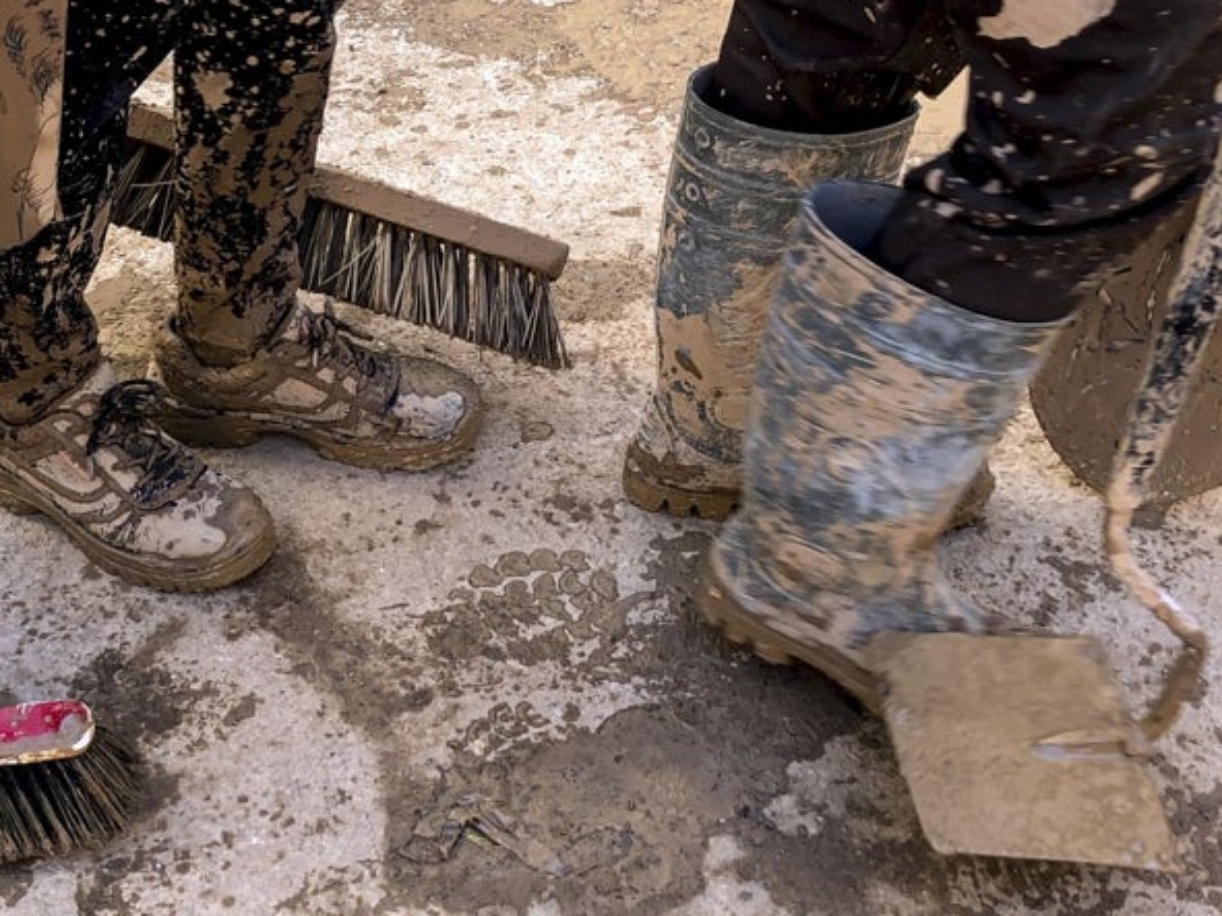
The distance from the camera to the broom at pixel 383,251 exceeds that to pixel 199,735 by 0.30 m.
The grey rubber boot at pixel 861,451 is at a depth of 1.41 m.
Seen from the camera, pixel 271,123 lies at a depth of 1.64 m.
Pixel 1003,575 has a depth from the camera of 1.69 m.
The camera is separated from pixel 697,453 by 1.70 m.
